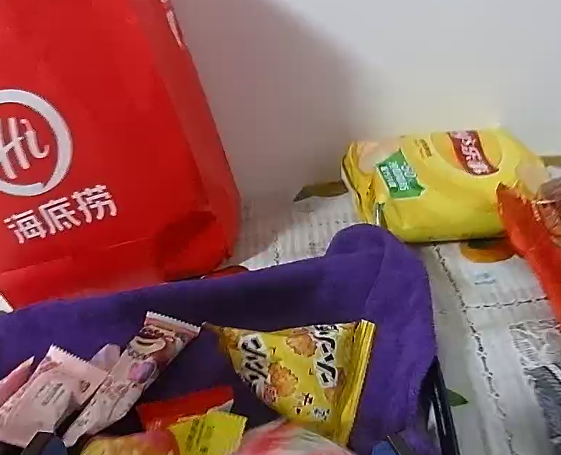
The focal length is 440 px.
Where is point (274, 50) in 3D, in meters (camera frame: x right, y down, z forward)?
(-0.001, -0.153, 0.359)

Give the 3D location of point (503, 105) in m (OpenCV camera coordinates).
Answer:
(0.220, -0.129, 0.389)

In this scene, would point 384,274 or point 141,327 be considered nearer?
point 384,274

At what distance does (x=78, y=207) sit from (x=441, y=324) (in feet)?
0.855

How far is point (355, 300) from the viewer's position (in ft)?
0.843

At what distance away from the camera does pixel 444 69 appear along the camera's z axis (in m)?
0.371

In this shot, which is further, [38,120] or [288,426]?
[38,120]

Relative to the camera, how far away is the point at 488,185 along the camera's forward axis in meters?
0.311

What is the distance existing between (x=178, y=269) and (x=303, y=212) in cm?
12.4

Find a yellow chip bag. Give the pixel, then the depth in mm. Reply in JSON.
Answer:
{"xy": [441, 184], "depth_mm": 312}

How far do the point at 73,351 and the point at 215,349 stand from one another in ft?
0.366

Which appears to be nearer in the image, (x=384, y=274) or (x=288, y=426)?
(x=288, y=426)

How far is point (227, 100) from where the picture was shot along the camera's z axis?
383mm

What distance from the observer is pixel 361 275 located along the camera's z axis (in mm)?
261

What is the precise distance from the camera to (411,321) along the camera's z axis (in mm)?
217

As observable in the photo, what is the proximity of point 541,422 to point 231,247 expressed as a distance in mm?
254

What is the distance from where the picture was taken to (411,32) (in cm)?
35.1

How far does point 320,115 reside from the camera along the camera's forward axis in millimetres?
395
